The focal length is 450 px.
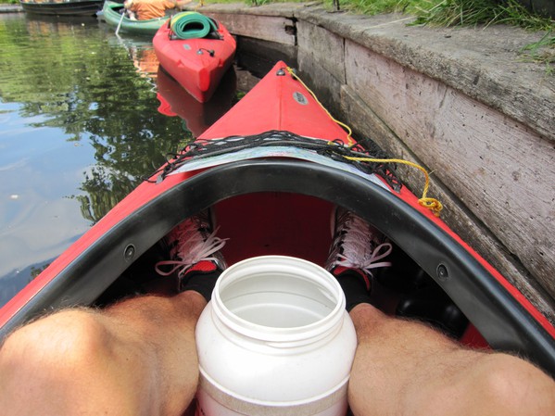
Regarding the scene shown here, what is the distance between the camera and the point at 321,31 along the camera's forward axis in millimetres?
3886

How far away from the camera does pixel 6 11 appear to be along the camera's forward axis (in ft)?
52.8

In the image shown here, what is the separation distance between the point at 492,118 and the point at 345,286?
2.37 ft

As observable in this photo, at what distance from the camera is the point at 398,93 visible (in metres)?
2.26

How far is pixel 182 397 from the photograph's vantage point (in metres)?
0.95

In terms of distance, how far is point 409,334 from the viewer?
1.06 meters

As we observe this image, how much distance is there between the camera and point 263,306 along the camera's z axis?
1.13 metres

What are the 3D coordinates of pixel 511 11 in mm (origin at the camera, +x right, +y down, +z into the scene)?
(932, -781, 1792)

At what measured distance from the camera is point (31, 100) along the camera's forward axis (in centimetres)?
478

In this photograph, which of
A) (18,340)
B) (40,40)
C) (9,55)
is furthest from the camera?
(40,40)

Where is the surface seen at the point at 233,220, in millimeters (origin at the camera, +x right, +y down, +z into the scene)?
(-181, 54, 1869)

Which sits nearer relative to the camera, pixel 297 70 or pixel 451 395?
pixel 451 395

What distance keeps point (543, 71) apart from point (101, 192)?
7.98 ft

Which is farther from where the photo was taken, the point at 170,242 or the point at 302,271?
the point at 170,242

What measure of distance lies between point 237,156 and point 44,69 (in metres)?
6.25

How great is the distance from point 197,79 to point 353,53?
2.18 meters

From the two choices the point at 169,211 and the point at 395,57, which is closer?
the point at 169,211

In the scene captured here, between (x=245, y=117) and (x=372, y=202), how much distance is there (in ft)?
2.84

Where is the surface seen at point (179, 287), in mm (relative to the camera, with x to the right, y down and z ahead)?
(-306, 248, 1405)

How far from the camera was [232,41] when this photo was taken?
5.88 metres

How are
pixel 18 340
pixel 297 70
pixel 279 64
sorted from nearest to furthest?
pixel 18 340 < pixel 279 64 < pixel 297 70

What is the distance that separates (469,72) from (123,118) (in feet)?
11.4

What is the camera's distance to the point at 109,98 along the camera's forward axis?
15.9ft
